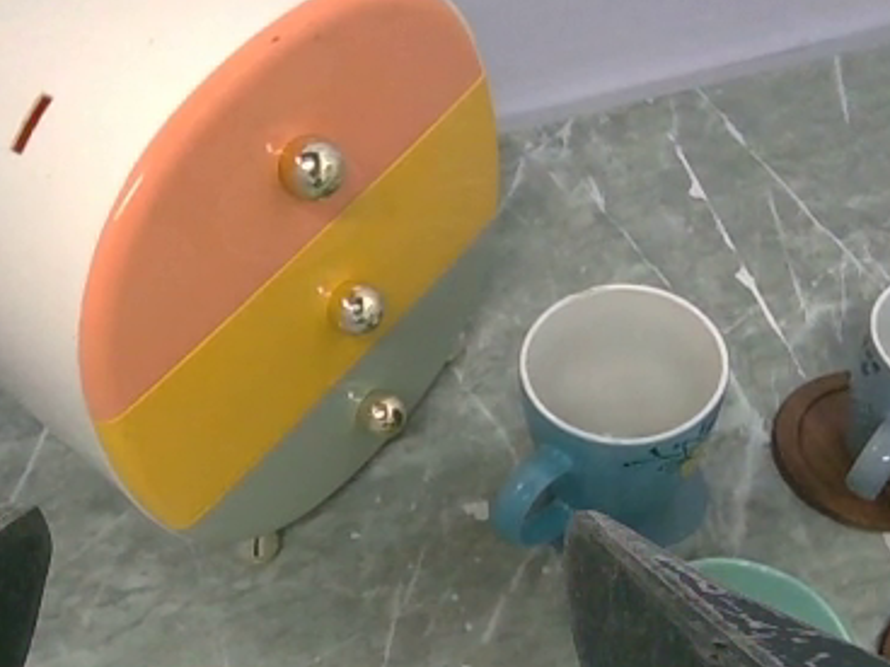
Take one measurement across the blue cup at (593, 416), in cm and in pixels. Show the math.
Real span ≈ 7.2 cm
Opposite edges: (523, 405), (707, 435)
Span in pixels = √((707 − 523)² + (435 − 405)²) = 186 px
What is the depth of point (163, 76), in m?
0.302
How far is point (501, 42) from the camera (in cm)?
60.8
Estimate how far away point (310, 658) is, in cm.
45.1
